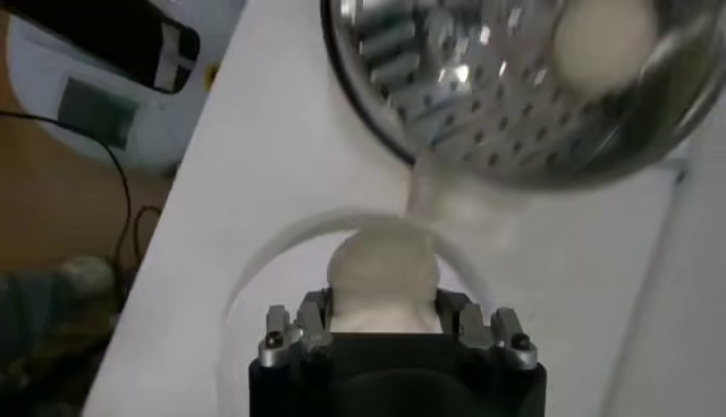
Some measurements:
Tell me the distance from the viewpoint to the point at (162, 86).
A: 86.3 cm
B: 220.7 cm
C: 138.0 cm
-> A: 86.3 cm
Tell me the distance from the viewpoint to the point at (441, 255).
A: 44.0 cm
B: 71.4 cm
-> A: 44.0 cm
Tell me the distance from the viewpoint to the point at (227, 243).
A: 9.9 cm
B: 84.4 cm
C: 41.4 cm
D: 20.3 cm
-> C: 41.4 cm
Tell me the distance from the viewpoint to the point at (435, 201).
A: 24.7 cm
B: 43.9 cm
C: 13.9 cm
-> B: 43.9 cm
